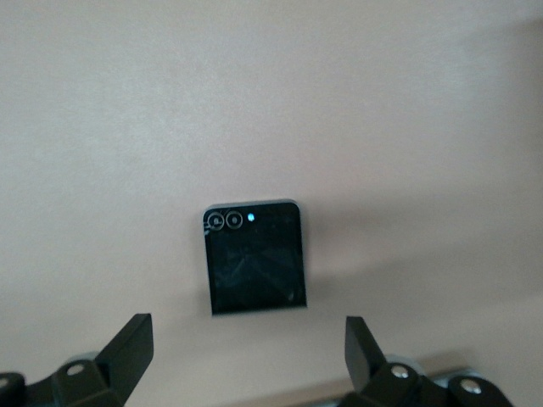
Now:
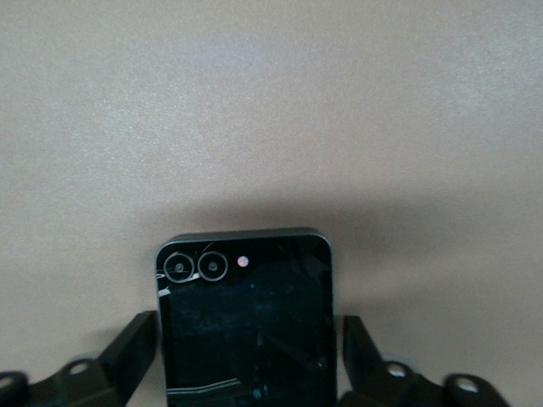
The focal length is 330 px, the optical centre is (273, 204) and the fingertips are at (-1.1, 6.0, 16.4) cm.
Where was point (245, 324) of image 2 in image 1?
[252, 252]
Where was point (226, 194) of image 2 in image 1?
[240, 181]
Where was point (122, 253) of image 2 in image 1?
[180, 216]
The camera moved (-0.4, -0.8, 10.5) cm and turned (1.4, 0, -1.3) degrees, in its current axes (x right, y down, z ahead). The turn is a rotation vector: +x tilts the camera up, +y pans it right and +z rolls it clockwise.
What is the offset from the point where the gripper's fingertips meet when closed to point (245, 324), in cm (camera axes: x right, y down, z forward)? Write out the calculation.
Same point in image 1: (252, 252)
Lens distortion: small
With the camera's turn undone = (252, 252) rotated by (-1.4, 0, 1.3) degrees = (251, 260)
Disparity in y = 260 - 324 = -64 px
Pixels from centre = 260 - 204 = 56 px
Depth = (focal length · move down - pixels from centre · move ahead) / disparity = (330 · (-0.8) - 56 · 10.5) / (-64) = (-264 - 588) / (-64) = -852 / (-64) = 13.3 cm
Right of the camera = (x - centre x) · depth / focal length = (245 - 273) · 13.3 / 330 = -1.1 cm
Down from the camera = (y - centre y) · depth / focal length = (324 - 204) · 13.3 / 330 = 4.8 cm
Offset = (right, down, depth) - fingertips = (-1.1, 4.8, 13.3) - (-1.1, 6.0, 16.4) = (0.0, -1.2, -3.1) cm
Is that point where the fingertips would close? maybe
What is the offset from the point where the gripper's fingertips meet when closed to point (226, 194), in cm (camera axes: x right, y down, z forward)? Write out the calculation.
Same point in image 1: (240, 181)
Lens distortion: small
With the camera's turn undone = (240, 181) rotated by (-1.4, 0, 1.3) degrees = (240, 188)
Disparity in x = 240 - 226 = 14 px
Pixels from centre = 240 - 273 = -33 px
Depth = (focal length · move right - pixels from centre · move ahead) / disparity = (330 · (-0.4) - (-33) · 10.5) / 14 = (-132 - (-346.5)) / 14 = 214.5 / 14 = 15.3 cm
Right of the camera = (x - centre x) · depth / focal length = (226 - 273) · 15.3 / 330 = -2.2 cm
Down from the camera = (y - centre y) · depth / focal length = (194 - 204) · 15.3 / 330 = -0.5 cm
Offset = (right, down, depth) - fingertips = (-2.2, -0.5, 15.3) - (-1.1, 6.0, 16.4) = (-1.1, -6.5, -1.1) cm
Is that point where the fingertips would close? no
